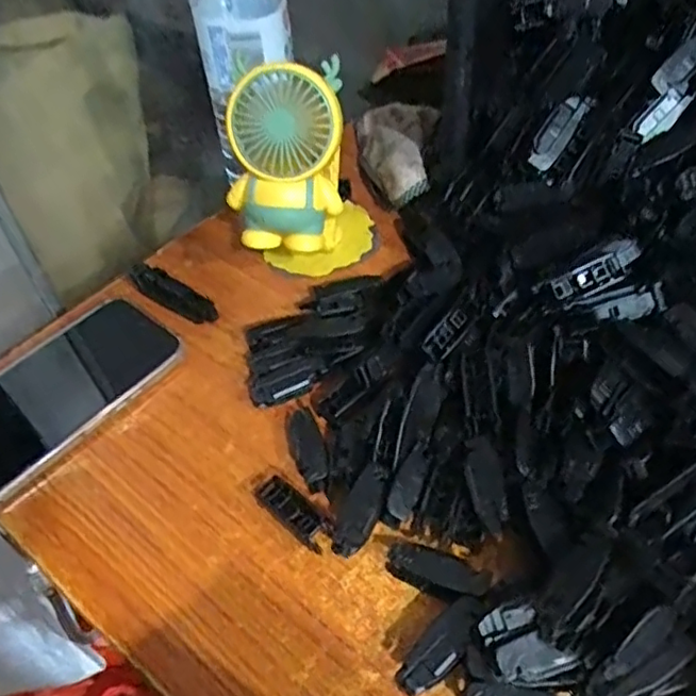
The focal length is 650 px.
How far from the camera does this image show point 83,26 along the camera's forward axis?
2.393 ft

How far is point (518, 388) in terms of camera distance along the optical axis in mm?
348

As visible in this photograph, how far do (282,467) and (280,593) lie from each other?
70 millimetres

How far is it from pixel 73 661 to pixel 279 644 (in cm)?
38.0

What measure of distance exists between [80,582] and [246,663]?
0.098 metres

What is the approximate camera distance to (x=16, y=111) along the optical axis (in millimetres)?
601

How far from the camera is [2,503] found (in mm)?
358

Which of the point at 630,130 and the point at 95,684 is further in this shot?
the point at 95,684

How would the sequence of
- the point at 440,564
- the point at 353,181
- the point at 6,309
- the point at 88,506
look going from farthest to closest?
the point at 353,181
the point at 6,309
the point at 88,506
the point at 440,564

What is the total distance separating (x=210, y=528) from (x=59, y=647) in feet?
1.133

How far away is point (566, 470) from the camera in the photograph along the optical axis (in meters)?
0.310

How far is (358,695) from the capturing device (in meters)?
0.289

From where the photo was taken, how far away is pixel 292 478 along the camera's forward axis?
0.362m

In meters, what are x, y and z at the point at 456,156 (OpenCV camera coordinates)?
(0.073, -0.129, 0.438)

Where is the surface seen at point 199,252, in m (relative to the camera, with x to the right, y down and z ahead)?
(-0.114, -0.073, 0.498)

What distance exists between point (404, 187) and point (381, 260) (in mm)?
55

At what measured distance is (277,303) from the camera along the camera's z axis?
17.96 inches

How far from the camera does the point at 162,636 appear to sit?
1.019ft

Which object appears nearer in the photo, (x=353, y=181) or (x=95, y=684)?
(x=353, y=181)

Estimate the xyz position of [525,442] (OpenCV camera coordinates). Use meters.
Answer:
(0.090, 0.048, 0.328)

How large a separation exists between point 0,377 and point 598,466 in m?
0.350

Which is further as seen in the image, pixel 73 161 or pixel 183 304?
pixel 73 161

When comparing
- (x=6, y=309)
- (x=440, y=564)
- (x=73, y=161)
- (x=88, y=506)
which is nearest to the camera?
(x=440, y=564)
